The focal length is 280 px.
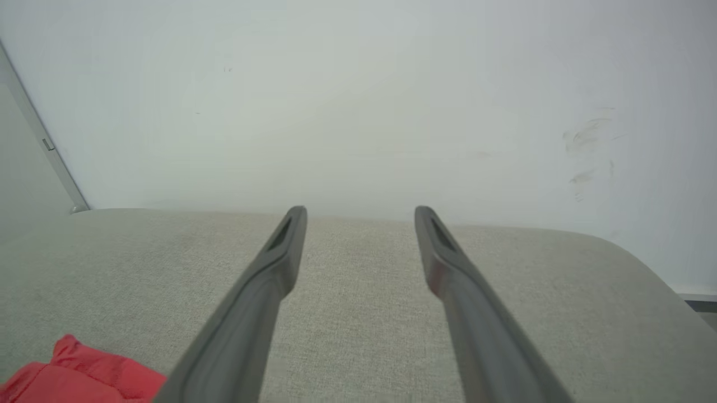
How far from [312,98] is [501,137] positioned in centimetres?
40.0

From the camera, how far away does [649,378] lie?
0.741 feet

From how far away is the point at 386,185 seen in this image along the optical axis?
64.2cm

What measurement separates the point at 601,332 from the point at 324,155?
0.548 meters

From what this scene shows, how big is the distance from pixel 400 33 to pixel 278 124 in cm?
31.9

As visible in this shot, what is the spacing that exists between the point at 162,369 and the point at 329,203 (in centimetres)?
47.9

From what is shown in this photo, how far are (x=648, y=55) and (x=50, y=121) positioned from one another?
1442 millimetres

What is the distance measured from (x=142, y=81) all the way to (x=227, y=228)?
472 mm

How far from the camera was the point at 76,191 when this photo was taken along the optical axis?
2.804 ft

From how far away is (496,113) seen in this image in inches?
21.07

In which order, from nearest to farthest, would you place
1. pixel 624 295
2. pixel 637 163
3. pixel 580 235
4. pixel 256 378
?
pixel 256 378 < pixel 624 295 < pixel 580 235 < pixel 637 163

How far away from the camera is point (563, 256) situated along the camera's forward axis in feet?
1.242

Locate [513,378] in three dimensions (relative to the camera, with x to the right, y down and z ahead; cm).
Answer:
(3.2, 3.7, 5.4)

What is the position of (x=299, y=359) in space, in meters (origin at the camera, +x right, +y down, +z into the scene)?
(-0.054, 0.151, 0.255)

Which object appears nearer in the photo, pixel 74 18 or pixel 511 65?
pixel 511 65

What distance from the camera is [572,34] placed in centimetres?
45.7

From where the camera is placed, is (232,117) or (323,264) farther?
(232,117)

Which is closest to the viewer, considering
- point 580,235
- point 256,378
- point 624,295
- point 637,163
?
point 256,378

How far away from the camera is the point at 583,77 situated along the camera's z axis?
1.577 ft

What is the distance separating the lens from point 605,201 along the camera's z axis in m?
0.570

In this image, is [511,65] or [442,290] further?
[511,65]

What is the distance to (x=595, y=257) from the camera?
0.380 m

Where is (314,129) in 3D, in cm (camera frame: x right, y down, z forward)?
(-9.6, -15.5, 61.5)
